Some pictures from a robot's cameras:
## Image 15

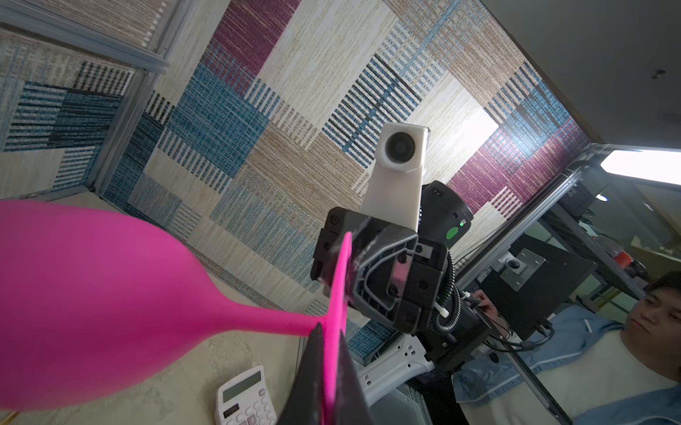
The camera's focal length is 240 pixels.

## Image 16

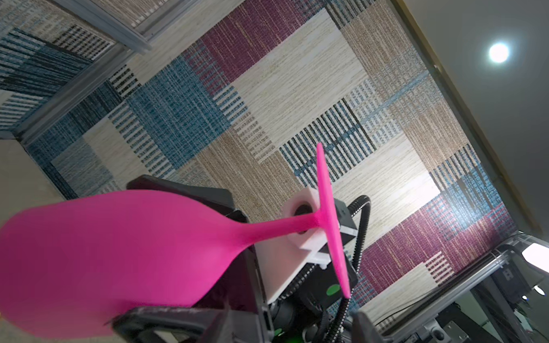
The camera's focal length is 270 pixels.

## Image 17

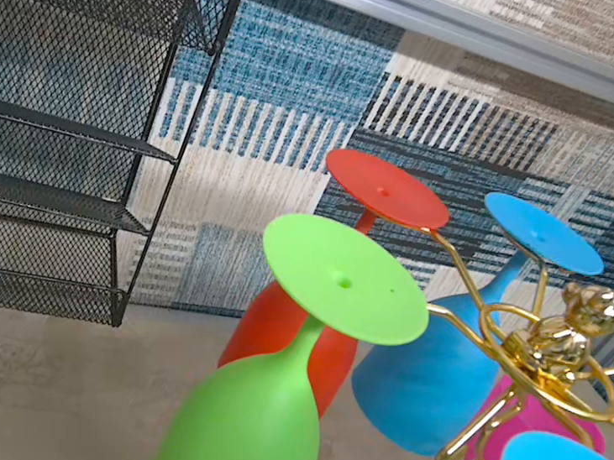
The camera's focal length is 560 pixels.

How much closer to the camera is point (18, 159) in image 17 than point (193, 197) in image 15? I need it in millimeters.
205 mm.
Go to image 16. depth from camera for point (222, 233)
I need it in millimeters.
146 mm.
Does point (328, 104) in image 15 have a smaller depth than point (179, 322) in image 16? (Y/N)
N.
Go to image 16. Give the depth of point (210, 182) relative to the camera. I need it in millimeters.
757 mm.
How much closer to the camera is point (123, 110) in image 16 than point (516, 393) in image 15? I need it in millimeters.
167 mm.
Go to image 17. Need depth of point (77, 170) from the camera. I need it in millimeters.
522 mm.
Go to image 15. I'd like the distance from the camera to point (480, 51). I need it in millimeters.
570 mm.
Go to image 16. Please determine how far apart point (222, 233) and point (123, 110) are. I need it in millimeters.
728 mm.
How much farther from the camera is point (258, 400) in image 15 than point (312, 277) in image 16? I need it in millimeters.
232 mm.
